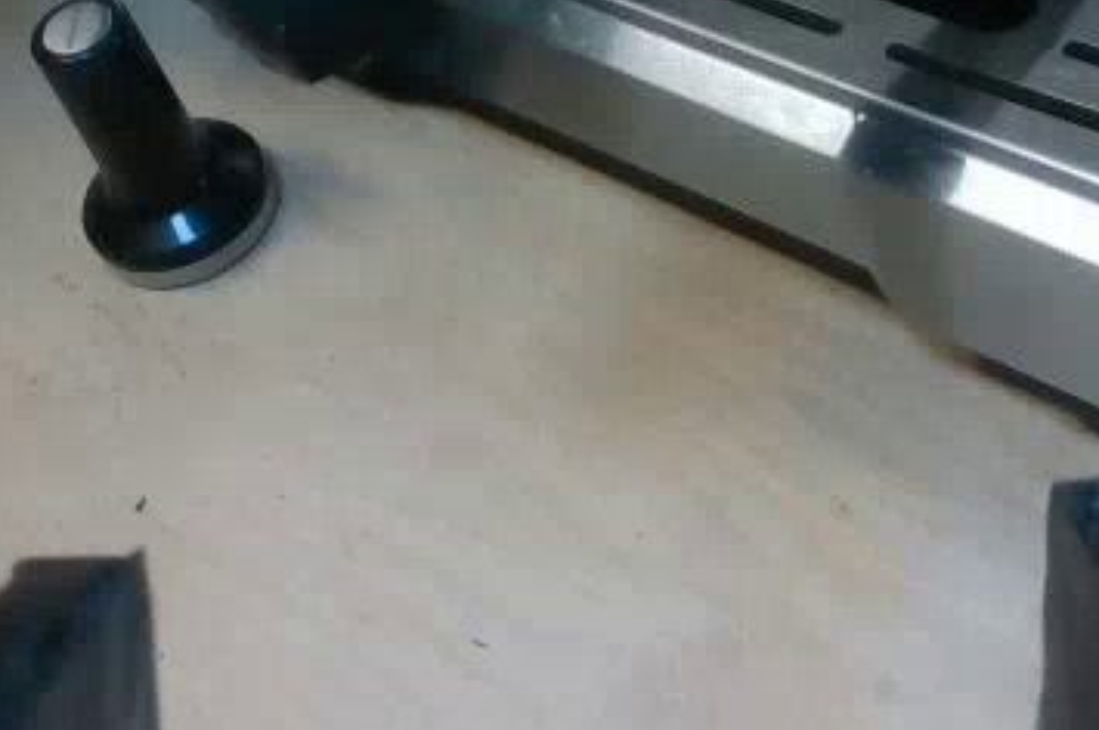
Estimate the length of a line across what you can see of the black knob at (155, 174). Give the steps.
True span ~ 7.5 cm
Edge pixels: (33, 46), (238, 261)
Span in pixels = sqrt((238 - 33)**2 + (261 - 46)**2) = 297 px
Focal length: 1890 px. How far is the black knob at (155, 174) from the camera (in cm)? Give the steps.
Depth = focal length * true span / span in pixels = 1890 * 7.5 / 297 = 47.7 cm
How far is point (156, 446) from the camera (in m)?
0.454
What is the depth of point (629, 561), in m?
0.405
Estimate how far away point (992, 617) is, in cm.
37.8
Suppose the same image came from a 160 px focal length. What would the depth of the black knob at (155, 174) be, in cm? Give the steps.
Depth = focal length * true span / span in pixels = 160 * 7.5 / 297 = 4.0 cm
